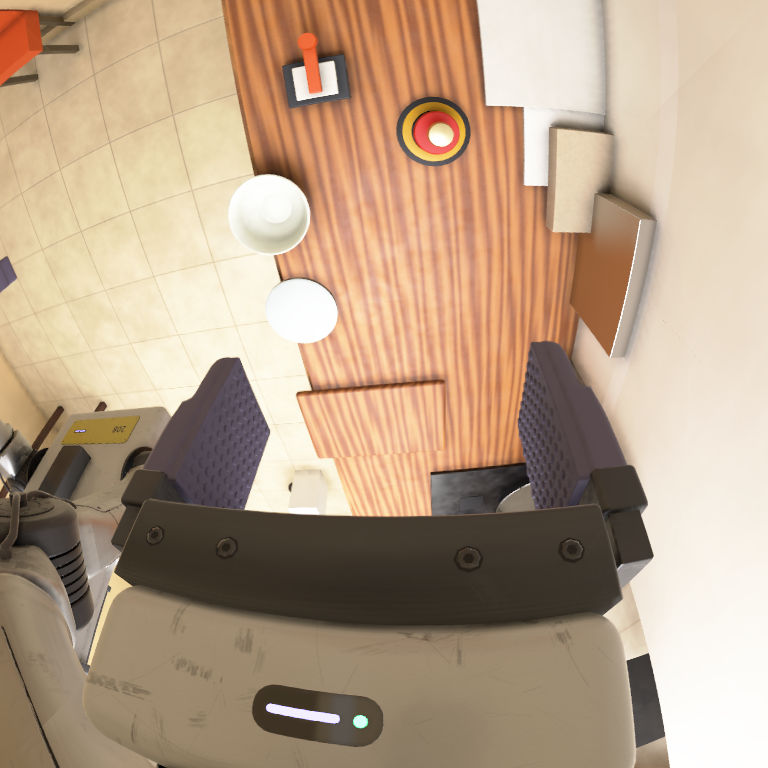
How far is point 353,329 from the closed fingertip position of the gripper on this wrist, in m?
0.605

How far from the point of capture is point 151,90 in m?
1.014

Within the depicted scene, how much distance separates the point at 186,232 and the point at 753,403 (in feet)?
5.991

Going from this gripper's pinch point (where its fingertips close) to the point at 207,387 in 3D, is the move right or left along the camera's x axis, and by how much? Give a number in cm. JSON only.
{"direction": "left", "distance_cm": 5.5}

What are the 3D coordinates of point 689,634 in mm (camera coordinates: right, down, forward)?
(404, 331, 320)

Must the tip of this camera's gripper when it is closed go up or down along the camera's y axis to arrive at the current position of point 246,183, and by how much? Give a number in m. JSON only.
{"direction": "up", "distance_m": 0.297}

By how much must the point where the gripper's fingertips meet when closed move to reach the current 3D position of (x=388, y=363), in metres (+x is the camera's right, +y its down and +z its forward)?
(0.009, -0.044, 0.646)

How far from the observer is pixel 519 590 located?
52 millimetres

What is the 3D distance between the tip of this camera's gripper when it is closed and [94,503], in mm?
341

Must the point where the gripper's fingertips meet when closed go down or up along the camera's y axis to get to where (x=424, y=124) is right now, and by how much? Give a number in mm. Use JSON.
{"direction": "up", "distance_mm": 362}

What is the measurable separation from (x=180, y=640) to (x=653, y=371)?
1.933 ft

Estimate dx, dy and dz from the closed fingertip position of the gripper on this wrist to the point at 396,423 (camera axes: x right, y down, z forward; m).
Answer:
(0.028, 0.086, 0.732)

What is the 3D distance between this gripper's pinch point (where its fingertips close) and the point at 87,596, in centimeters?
28.9

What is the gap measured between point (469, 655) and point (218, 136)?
1.644m

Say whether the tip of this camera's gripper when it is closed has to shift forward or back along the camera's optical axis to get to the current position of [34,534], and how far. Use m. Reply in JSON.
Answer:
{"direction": "forward", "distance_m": 0.036}

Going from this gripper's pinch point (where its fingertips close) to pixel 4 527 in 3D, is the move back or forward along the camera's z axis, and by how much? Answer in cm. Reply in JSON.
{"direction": "forward", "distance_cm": 2.0}

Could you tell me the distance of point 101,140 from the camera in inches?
43.63

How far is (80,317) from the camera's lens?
167.6 cm

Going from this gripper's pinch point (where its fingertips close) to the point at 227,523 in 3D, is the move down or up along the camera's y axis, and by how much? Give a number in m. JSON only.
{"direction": "down", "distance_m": 0.024}

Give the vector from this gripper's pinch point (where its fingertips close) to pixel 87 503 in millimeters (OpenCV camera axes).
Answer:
(-287, 113, 154)
